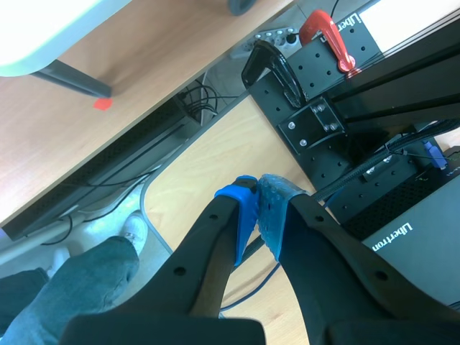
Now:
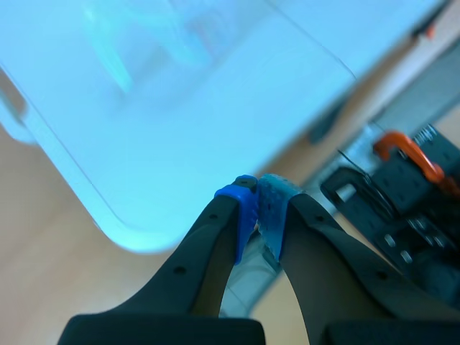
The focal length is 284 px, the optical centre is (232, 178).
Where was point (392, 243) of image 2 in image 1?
[293, 128]
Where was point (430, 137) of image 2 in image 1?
[352, 24]
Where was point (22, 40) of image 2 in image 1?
out of view
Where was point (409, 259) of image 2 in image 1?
[305, 145]
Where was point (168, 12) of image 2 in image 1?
out of view
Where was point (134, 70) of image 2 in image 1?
out of view
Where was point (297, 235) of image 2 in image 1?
on the gripper
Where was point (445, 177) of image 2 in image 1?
[356, 68]
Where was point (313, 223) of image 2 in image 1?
on the gripper
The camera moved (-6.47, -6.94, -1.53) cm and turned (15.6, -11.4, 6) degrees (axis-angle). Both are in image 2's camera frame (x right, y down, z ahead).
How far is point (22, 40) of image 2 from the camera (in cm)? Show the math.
Same point in image 1: out of view, so can't triangulate
Estimated depth ≈ 32.3 cm
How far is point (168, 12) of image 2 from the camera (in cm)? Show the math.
Same point in image 1: out of view, so can't triangulate
Estimated depth ≈ 29.7 cm
